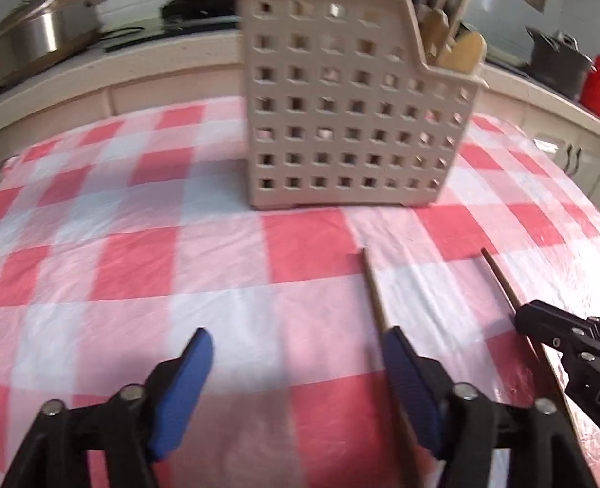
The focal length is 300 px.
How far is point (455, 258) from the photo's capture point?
0.184 m

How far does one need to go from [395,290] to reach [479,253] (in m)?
0.081

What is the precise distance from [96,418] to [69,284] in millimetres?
133

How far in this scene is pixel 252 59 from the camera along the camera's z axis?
0.129 m

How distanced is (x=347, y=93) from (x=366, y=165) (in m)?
0.052

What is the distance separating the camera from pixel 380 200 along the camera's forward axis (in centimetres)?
20.8

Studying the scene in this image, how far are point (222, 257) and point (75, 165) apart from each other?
23.6cm

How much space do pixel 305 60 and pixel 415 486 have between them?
206 millimetres

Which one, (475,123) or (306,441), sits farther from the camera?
(475,123)

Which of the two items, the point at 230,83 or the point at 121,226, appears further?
the point at 230,83

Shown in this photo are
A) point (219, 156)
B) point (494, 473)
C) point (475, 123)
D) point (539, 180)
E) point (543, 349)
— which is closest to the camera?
point (494, 473)

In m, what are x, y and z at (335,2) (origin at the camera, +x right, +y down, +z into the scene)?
(0.017, -0.116, 0.109)

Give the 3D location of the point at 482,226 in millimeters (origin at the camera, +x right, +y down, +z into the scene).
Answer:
(147, -15, 210)

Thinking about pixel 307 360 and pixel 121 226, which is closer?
pixel 307 360

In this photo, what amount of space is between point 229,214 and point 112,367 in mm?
124

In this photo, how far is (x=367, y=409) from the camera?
11.8 cm

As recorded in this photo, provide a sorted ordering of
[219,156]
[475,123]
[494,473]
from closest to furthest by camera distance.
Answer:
[494,473]
[219,156]
[475,123]

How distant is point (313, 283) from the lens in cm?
16.5

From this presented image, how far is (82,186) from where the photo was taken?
0.225 m

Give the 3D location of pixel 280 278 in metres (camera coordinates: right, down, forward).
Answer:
(-0.011, 0.019, 0.166)

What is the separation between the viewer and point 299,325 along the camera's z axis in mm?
147

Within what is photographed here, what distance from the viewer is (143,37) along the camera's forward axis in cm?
33.7

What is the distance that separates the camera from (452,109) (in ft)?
0.509
